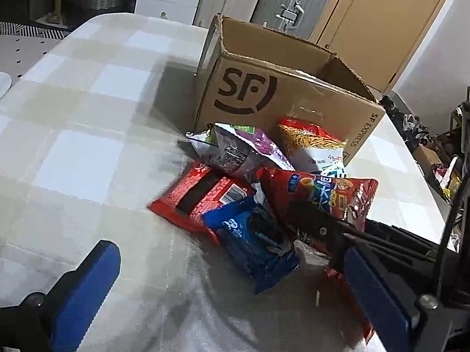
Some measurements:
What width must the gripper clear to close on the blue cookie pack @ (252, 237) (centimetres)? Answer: around 5 centimetres
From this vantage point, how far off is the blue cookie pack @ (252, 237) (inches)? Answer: around 8 inches
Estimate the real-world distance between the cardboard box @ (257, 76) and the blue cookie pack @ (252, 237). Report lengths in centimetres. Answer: around 15 centimetres
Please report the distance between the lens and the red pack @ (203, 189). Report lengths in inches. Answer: around 9 inches
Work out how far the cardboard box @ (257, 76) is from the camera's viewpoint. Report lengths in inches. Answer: around 10 inches
